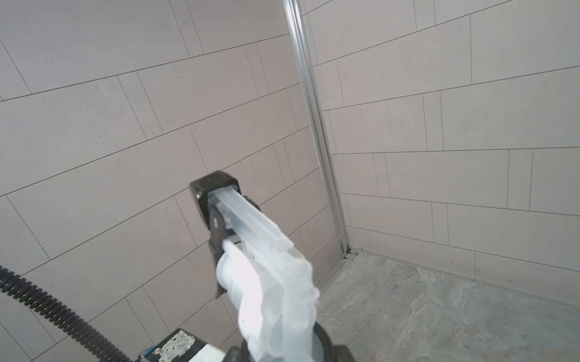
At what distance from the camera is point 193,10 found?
2.031 ft

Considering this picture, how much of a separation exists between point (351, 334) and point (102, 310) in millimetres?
547

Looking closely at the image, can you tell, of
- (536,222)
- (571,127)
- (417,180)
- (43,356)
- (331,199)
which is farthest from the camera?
(331,199)

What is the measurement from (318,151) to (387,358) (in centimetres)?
55.3

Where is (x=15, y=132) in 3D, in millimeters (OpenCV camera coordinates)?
(-432, -71, 437)

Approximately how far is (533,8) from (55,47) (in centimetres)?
78.5

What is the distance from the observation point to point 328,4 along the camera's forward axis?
70.9 cm

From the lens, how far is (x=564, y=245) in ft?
1.857

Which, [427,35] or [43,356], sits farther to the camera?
[427,35]

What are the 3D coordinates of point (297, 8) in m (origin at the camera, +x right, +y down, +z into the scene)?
(0.018, -0.423, 0.769)

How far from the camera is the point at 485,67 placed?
0.548 metres

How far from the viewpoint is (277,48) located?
774mm

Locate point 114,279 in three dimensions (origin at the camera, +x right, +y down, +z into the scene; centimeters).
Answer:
(-34.5, 18.2, 53.0)

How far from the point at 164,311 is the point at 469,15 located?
2.702ft

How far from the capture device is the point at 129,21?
0.539 metres

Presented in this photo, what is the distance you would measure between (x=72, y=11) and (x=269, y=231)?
23.67 inches

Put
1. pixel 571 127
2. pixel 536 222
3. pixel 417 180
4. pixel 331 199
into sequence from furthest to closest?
pixel 331 199 > pixel 417 180 > pixel 536 222 > pixel 571 127

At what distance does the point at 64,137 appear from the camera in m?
0.477

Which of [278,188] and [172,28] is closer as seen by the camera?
[172,28]

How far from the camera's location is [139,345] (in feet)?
1.843

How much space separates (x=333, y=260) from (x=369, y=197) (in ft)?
0.869

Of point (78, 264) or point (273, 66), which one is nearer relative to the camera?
point (78, 264)

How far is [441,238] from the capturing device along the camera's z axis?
0.745 meters
